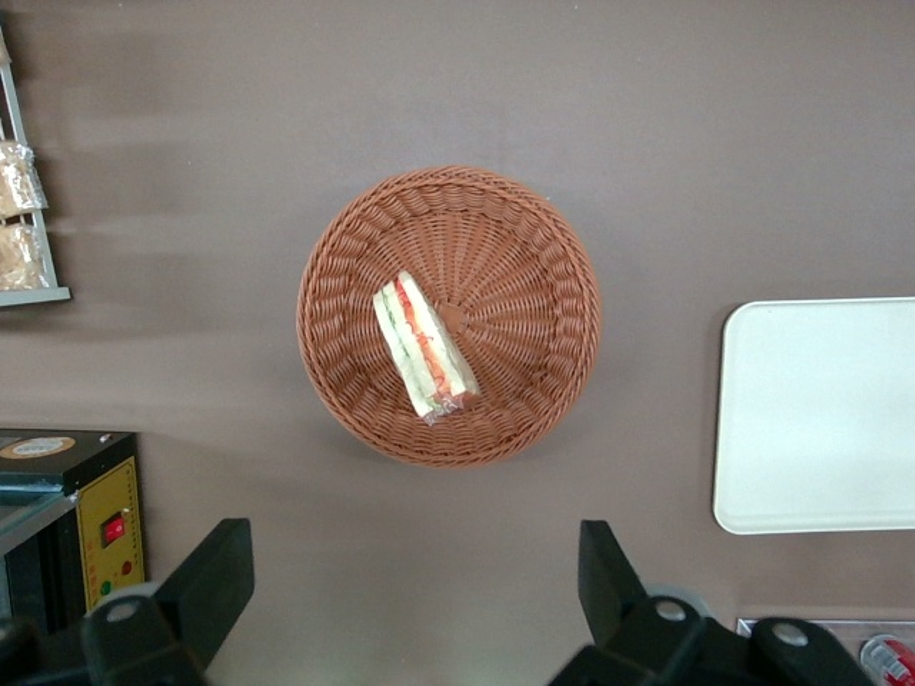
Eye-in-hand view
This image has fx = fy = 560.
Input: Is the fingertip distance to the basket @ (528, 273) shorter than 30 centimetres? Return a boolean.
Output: False
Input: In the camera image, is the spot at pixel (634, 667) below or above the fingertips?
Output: Below
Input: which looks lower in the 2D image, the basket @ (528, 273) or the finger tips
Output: The finger tips
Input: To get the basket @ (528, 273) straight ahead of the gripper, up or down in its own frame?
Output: Up
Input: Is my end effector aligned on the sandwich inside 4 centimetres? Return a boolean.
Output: True
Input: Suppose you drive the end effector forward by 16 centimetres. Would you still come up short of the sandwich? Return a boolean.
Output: True
